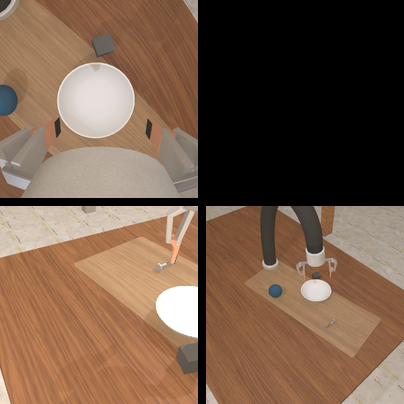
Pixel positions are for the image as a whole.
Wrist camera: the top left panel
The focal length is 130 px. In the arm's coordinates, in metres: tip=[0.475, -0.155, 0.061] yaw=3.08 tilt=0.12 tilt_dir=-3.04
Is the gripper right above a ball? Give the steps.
Ball: at (3, 100)
Spot straight below the gripper: (96, 103)
Error right in the picture ≈ -0.181 m
Error up in the picture ≈ 0.017 m
Picture right, in the arm's axes = (cos(yaw), sin(yaw)) = (cos(3.08), sin(3.08)) = (-0.998, 0.062)
Picture up, in the arm's axes = (-sin(yaw), cos(yaw)) = (-0.062, -0.998)
Move = error right · picture right + error up · picture up = -0.181 · (-0.998, 0.062) + 0.017 · (-0.062, -0.998) = (0.180, -0.028) m
Target = tip + move = (0.475, -0.155) + (0.180, -0.028) = (0.655, -0.183) m
Distance to move = √(0.180² + (-0.028)²) = 0.182 m
Lined up (within 0.02 m)? 0.182 ≥ 0.02, so no
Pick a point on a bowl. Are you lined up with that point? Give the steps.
Bowl: at (95, 100)
Spot straight below the gripper: (96, 103)
Error right in the picture ≈ -0.002 m
Error up in the picture ≈ 0.006 m
Picture right, in the arm's axes = (cos(yaw), sin(yaw)) = (cos(3.08), sin(3.08)) = (-0.998, 0.062)
Picture up, in the arm's axes = (-sin(yaw), cos(yaw)) = (-0.062, -0.998)
Move = error right · picture right + error up · picture up = -0.002 · (-0.998, 0.062) + 0.006 · (-0.062, -0.998) = (0.002, -0.006) m
Target = tip + move = (0.475, -0.155) + (0.002, -0.006) = (0.477, -0.161) m
Distance to move = √(0.002² + (-0.006)²) = 0.006 m
Lined up (within 0.02 m)? 0.006 < 0.02, so yes
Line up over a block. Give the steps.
Block: at (103, 45)
Spot straight below the gripper: (96, 103)
Error right in the picture ≈ 0.009 m
Error up in the picture ≈ 0.114 m
Picture right, in the arm's axes = (cos(yaw), sin(yaw)) = (cos(3.08), sin(3.08)) = (-0.998, 0.062)
Picture up, in the arm's axes = (-sin(yaw), cos(yaw)) = (-0.062, -0.998)
Move = error right · picture right + error up · picture up = 0.009 · (-0.998, 0.062) + 0.114 · (-0.062, -0.998) = (-0.016, -0.113) m
Target = tip + move = (0.475, -0.155) + (-0.016, -0.113) = (0.459, -0.268) m
Distance to move = √((-0.016)² + (-0.113)²) = 0.114 m
Lined up before the move (within 0.02 m)? 0.114 ≥ 0.02, so no
